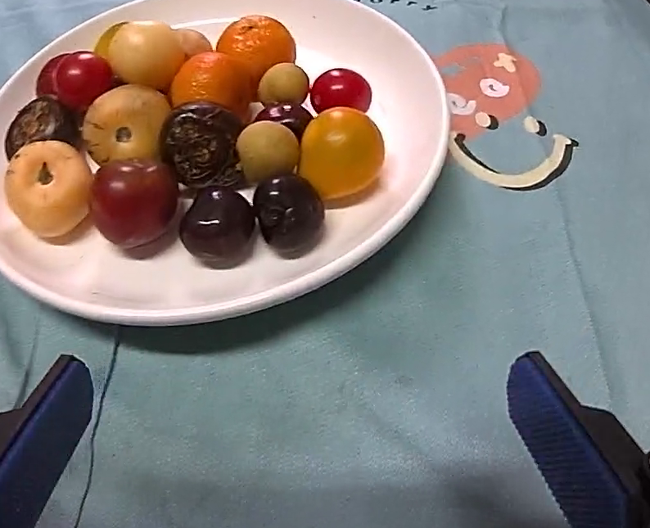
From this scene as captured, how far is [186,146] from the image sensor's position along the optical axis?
0.692 ft

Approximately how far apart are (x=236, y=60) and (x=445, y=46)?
0.504 ft

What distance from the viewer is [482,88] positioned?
11.22 inches

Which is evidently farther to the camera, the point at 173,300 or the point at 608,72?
the point at 608,72

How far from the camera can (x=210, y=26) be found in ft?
0.996

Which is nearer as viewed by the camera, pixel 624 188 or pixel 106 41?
pixel 624 188

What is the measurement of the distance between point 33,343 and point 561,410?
0.204 m

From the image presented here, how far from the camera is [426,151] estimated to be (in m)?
0.220

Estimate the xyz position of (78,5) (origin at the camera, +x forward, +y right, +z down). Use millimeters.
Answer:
(371, -222, -230)

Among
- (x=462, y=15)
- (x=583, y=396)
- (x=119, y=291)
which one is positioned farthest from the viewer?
(x=462, y=15)

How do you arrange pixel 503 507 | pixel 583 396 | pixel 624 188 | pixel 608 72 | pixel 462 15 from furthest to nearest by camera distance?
pixel 462 15 → pixel 608 72 → pixel 624 188 → pixel 583 396 → pixel 503 507

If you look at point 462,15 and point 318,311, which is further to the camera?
point 462,15

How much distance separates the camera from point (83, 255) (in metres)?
0.212

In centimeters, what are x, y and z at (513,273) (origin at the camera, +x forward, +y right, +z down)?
(21.4, 8.4, 0.5)

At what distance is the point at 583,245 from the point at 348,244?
115mm

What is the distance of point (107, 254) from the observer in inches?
8.41

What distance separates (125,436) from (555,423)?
5.97 inches

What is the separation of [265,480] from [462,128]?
20.5 centimetres

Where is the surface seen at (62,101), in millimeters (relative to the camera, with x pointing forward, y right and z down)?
(229, -138, -83)

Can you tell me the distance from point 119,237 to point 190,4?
19.7cm

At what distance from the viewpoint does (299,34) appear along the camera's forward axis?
0.303 m

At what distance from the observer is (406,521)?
0.520 feet

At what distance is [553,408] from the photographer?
0.305ft
